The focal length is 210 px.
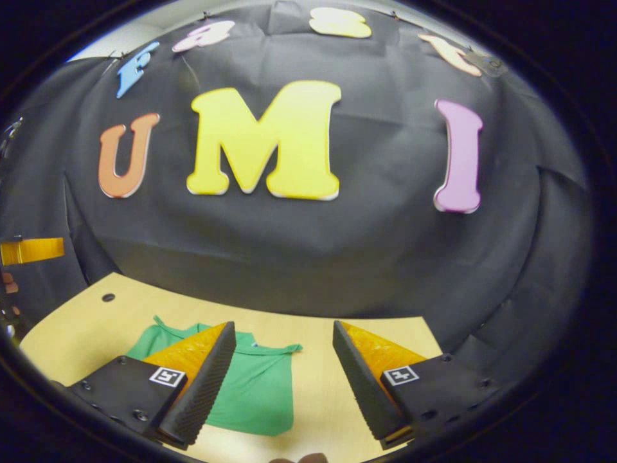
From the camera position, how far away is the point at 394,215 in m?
0.410

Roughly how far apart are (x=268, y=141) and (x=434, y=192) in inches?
14.73

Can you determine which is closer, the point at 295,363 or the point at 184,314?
the point at 295,363

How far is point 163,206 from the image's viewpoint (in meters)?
0.434

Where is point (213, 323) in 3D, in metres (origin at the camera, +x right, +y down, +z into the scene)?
(-0.235, 0.268, 0.439)

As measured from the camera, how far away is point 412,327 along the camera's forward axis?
46.9cm

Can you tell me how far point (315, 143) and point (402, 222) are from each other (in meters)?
0.261

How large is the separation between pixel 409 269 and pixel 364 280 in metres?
0.117

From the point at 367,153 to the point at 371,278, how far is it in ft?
1.048

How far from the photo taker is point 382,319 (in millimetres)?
511

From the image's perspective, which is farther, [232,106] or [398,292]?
[398,292]

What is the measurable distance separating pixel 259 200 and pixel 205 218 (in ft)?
0.462

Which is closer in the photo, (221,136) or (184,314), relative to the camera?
(221,136)

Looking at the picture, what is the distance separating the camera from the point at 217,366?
3.23 inches

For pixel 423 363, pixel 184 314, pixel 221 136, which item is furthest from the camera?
pixel 184 314

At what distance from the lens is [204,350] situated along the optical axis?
0.088 metres

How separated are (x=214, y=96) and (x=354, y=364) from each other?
599mm

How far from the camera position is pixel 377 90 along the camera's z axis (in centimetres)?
35.6

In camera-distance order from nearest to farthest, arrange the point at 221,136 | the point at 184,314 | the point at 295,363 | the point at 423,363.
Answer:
the point at 423,363 → the point at 295,363 → the point at 221,136 → the point at 184,314

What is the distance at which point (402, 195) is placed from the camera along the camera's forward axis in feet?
1.302

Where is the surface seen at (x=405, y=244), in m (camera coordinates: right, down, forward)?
(0.219, 0.032, 0.431)

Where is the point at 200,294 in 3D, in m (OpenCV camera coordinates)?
(-0.315, 0.213, 0.525)

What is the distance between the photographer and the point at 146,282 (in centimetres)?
52.6
